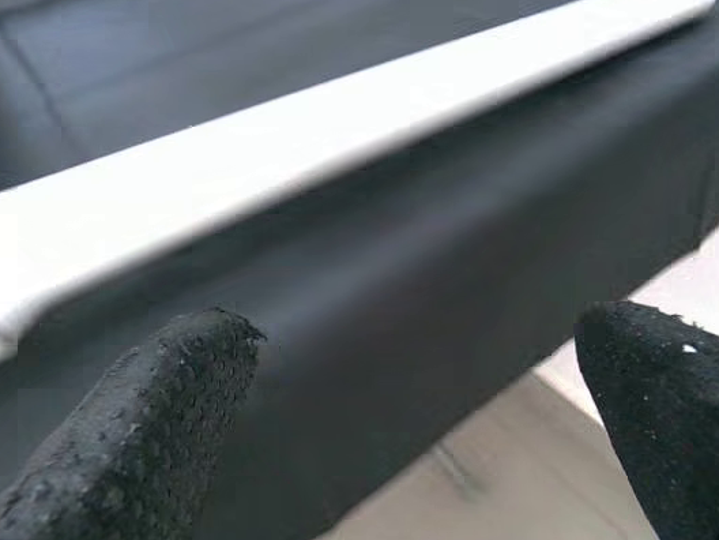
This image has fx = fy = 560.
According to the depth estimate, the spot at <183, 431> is 7.1 centimetres from the camera.
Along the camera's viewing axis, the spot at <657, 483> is 7.5 centimetres out.
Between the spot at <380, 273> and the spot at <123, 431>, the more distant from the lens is the spot at <380, 273>.
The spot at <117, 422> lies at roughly 6.3 centimetres from the camera.
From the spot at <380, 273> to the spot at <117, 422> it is 16.4 centimetres.
